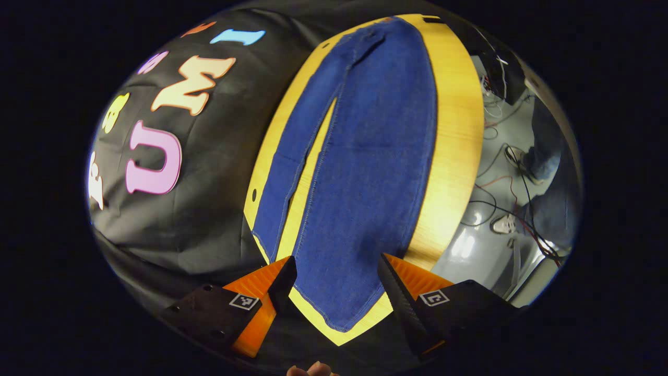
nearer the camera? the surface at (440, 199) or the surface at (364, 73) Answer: the surface at (440, 199)
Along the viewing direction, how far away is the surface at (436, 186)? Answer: ~14.4 cm
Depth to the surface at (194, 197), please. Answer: ~53.3 cm
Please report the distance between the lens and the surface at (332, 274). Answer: ~22.1 cm
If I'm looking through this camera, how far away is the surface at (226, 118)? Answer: ~51.9 cm
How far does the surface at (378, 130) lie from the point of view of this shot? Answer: ~20.8 cm
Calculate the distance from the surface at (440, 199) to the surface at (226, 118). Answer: ~75.0 cm
